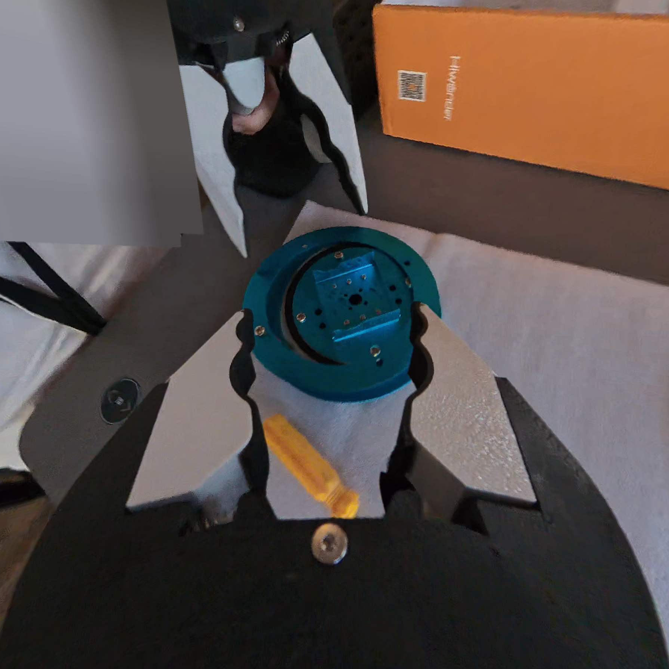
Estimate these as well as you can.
Can you tell me which is farther away, the spot at <560, 588> or the spot at <505, 21>? spot at <505, 21>
i need the depth for the spot at <582, 187>
Measure in centimeters. Round it. Number only. 21
Which is the far one, the spot at <473, 98> or the spot at <502, 485>? spot at <473, 98>
